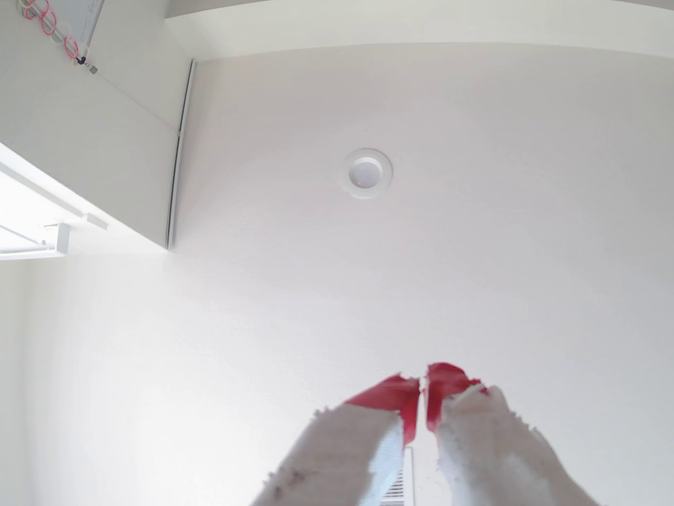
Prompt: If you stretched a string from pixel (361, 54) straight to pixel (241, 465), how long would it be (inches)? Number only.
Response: 38

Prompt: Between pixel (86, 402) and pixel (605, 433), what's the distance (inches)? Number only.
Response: 47

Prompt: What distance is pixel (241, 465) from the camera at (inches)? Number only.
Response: 45

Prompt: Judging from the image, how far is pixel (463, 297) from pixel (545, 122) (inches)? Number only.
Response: 17

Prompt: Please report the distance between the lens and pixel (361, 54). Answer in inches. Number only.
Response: 51

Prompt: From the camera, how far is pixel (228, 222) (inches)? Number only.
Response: 50

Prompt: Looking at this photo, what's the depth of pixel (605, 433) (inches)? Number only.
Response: 40

